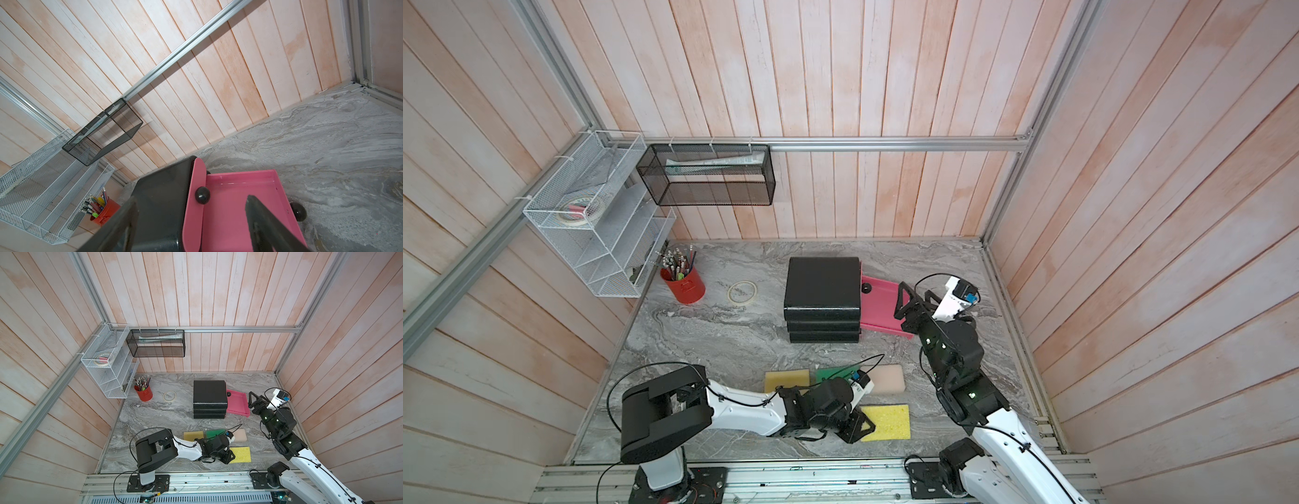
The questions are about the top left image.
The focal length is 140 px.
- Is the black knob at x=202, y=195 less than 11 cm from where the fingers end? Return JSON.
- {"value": false}
